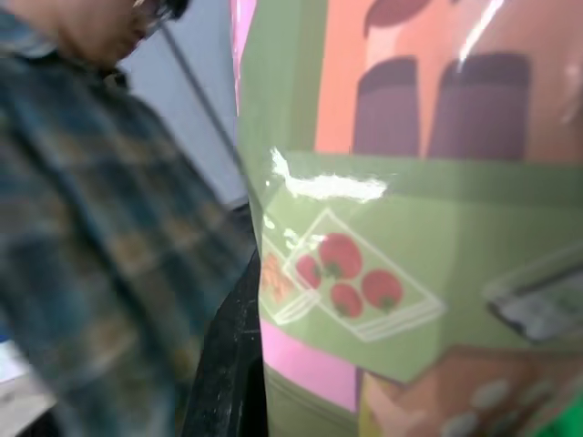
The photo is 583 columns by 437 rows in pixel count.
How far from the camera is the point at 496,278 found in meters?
0.044

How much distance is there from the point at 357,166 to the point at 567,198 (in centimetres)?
2.3

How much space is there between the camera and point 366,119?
4.5cm

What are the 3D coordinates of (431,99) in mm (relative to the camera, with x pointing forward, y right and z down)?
(41, 16, -14)

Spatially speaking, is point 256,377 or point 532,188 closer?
point 532,188

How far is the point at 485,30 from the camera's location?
3.8cm

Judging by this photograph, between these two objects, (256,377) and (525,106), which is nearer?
(525,106)

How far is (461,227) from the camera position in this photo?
0.139ft

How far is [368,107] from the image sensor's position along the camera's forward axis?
0.045m

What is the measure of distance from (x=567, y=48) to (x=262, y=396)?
6.1 centimetres

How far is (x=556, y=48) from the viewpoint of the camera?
0.033 metres

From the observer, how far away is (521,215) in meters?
0.040

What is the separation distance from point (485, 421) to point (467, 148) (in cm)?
4.2

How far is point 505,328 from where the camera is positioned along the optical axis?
4.6 cm

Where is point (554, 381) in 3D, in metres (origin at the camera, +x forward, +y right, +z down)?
(0.052, 0.038, 0.024)

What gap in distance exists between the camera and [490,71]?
0.039m

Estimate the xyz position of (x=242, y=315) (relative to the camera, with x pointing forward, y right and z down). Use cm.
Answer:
(6.5, -0.9, 1.8)

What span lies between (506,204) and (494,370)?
0.024m
